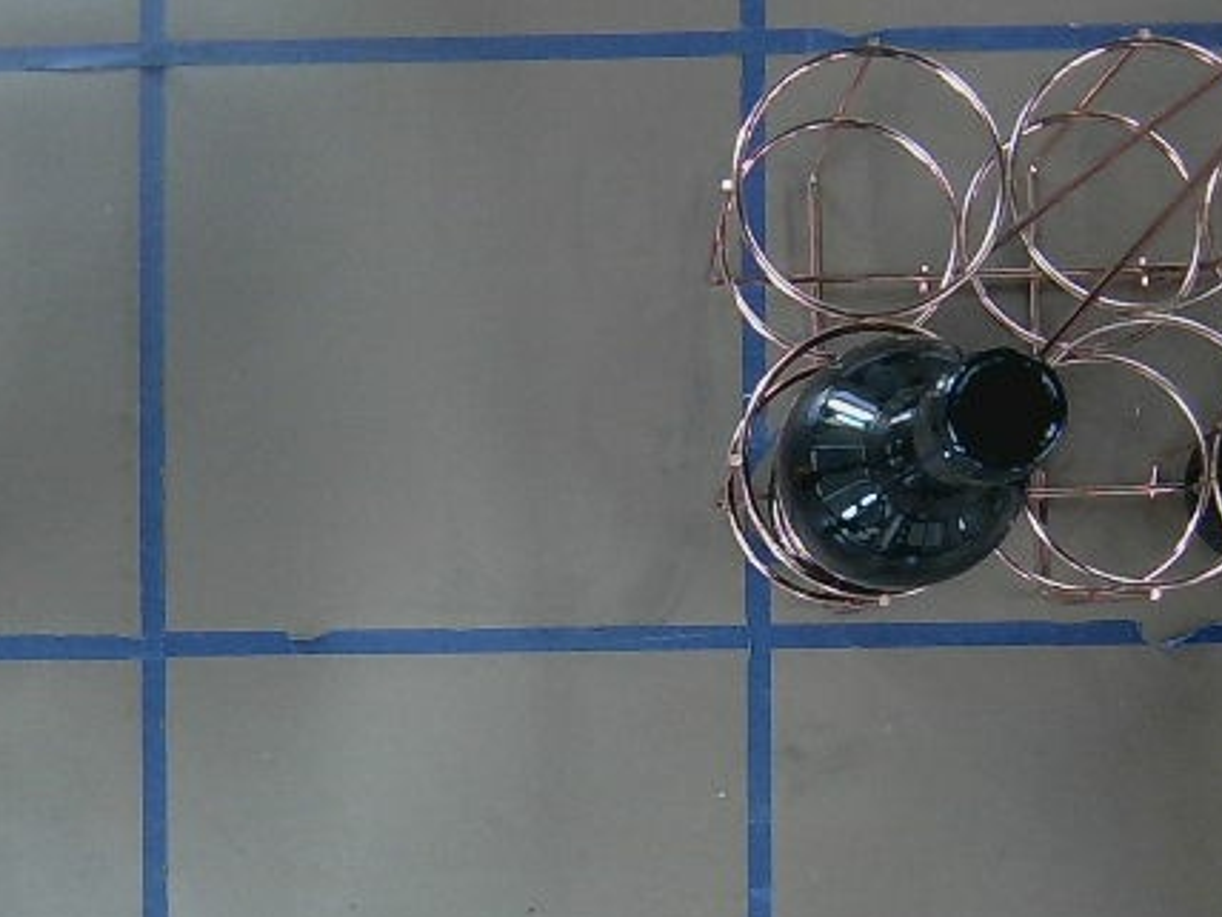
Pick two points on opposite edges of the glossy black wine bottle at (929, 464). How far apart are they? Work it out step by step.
Real size ≈ 6.9 cm
Opposite edges: (802, 394), (1017, 513)
Size in pixels = √((1017 − 802)² + (513 − 394)²) = 246 px
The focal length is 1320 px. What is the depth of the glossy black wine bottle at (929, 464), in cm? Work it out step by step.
Distance = focal length × real size ÷ size in pixels = 1320 × 6.9 ÷ 246 = 37.0 cm
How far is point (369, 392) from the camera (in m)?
0.533
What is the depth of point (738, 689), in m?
0.532
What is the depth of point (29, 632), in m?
0.535
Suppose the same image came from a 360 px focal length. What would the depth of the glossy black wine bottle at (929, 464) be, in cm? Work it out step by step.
Distance = focal length × real size ÷ size in pixels = 360 × 6.9 ÷ 246 = 10.1 cm
